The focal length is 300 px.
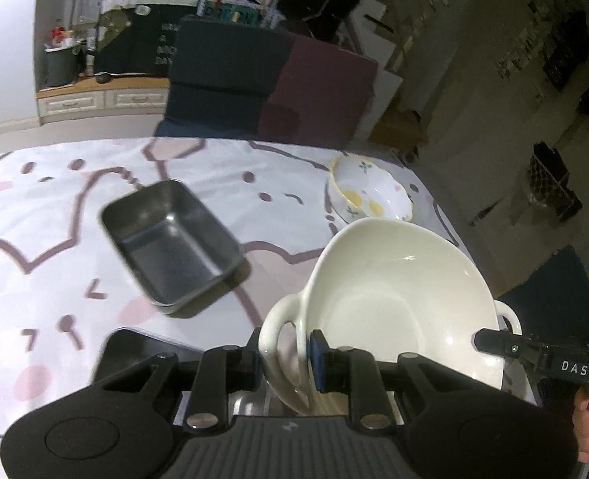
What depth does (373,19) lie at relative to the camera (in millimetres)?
1518

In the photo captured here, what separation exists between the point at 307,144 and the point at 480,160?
1531 mm

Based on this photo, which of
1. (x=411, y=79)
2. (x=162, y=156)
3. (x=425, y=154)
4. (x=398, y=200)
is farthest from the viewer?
(x=425, y=154)

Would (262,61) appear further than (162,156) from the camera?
Yes

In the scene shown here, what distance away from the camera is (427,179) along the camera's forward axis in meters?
2.489

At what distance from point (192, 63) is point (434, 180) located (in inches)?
94.60

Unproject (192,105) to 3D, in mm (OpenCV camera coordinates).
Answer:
(-363, -494, 947)

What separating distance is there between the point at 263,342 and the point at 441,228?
1.675 feet

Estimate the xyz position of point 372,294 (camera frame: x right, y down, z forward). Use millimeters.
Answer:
(53, 37, 194)

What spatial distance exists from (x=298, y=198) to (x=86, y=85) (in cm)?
183.1

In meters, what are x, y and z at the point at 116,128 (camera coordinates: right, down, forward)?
(-1.091, -0.712, 1.493)

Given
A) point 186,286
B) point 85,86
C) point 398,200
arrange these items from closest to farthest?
point 186,286 → point 398,200 → point 85,86

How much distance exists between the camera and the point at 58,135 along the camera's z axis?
1303mm

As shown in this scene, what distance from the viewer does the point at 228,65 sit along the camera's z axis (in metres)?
0.852

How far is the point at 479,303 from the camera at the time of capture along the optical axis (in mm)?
186

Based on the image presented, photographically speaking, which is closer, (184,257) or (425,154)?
(184,257)

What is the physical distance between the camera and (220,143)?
44.5 centimetres

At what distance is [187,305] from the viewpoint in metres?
0.268

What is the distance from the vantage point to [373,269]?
0.194 m

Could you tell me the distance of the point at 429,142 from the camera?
266.6 cm

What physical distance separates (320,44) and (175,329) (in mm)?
1750

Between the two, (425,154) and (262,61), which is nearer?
(262,61)

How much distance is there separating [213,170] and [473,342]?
14.70 inches
